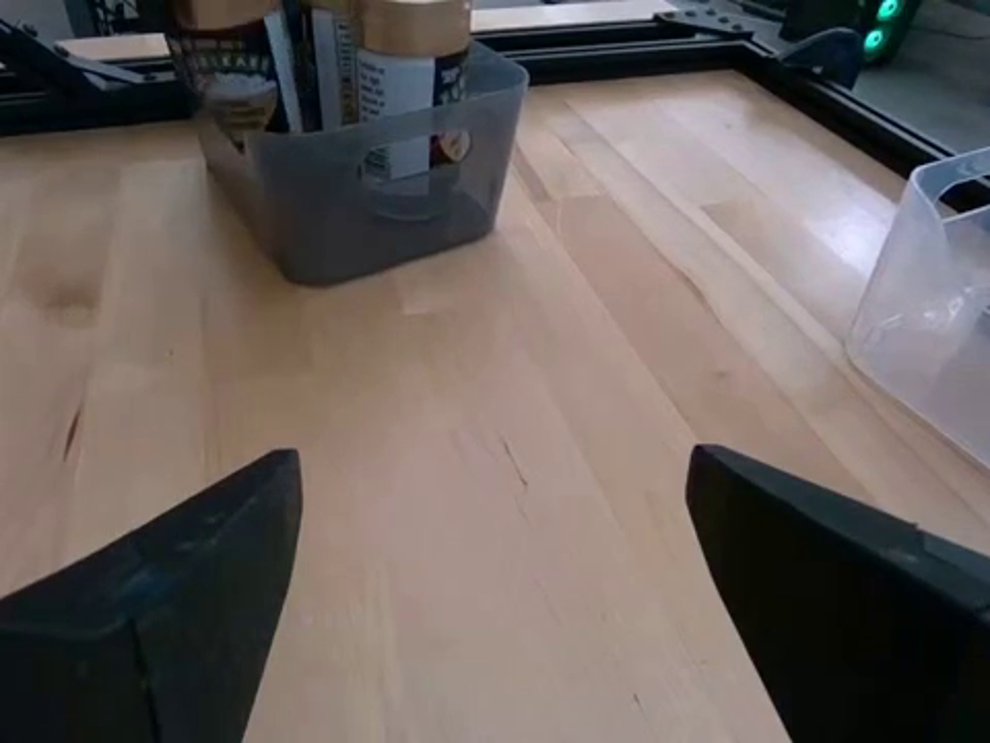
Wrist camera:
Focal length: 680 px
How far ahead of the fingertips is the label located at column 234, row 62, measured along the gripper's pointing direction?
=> 10.4 inches
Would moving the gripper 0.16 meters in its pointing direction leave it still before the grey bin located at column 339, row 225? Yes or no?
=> yes
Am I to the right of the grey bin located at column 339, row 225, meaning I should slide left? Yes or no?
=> yes
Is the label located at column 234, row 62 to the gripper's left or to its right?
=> left
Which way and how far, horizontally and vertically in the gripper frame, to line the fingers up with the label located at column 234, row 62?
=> left: 4.2 inches, then up: 3.2 inches
